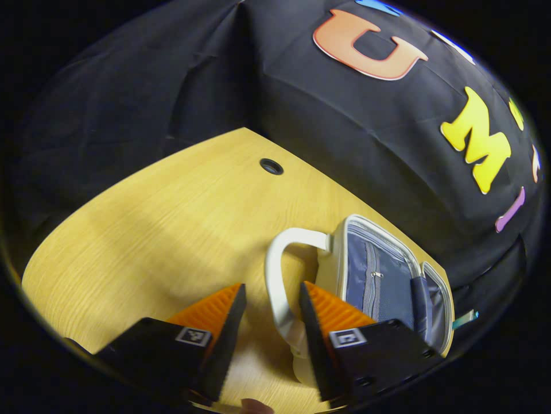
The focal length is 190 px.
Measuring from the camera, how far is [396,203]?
17.13 inches

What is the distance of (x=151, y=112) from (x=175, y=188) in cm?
32.0

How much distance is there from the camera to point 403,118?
0.30 meters

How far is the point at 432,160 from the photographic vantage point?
1.083ft

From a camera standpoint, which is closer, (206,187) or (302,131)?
(206,187)

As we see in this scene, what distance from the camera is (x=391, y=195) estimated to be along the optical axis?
0.42 meters

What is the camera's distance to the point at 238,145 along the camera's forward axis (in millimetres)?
355

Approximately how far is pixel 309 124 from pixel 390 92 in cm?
21.9

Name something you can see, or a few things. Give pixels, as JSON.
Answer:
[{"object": "small white suitcase", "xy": [337, 270]}, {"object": "wooden table", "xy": [154, 230]}]

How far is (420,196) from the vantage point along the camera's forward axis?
1.308 ft

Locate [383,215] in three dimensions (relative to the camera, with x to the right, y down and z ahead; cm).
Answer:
(31.6, 2.6, 47.4)

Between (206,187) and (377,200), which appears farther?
(377,200)

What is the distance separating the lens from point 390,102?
28.8 centimetres

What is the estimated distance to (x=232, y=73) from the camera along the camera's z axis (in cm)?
32.3

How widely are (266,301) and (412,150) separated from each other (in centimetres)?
46.6

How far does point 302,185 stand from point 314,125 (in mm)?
163

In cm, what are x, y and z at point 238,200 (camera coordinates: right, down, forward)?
(-5.2, -1.1, 25.4)

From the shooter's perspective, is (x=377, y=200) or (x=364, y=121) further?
(x=377, y=200)
